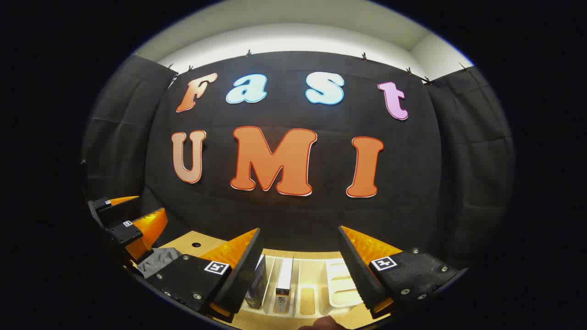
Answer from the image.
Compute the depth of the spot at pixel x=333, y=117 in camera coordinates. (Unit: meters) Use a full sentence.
The z-distance from the camera to the spot at pixel x=333, y=117 is 0.586 meters.
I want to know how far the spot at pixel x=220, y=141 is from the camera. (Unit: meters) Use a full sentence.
The estimated depth of the spot at pixel x=220, y=141 from the camera is 0.613 meters.
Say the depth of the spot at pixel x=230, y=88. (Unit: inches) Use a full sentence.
Relative to the camera, the spot at pixel x=230, y=88 sits at a depth of 24.1 inches.
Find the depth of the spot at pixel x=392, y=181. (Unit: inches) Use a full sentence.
From the viewpoint of this photo, the spot at pixel x=392, y=181 is 23.8 inches away.
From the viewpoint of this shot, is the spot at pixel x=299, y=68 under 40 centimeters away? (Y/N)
N.
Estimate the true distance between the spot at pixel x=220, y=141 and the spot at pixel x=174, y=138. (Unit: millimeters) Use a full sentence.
A straight line from the spot at pixel x=220, y=141 to the spot at pixel x=174, y=138 would be 359 millimeters long.
